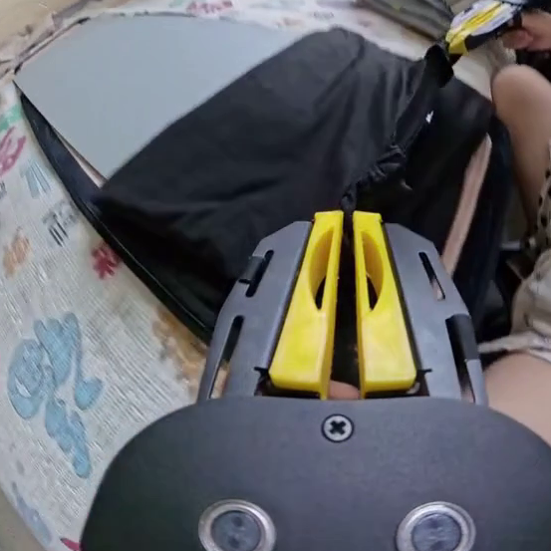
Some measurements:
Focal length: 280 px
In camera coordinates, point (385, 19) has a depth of 23 inches.
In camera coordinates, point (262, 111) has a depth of 15 inches.
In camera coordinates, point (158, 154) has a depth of 15 inches.
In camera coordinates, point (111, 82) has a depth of 22 inches.
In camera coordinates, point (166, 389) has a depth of 12 inches.
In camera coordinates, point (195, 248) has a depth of 13 inches.
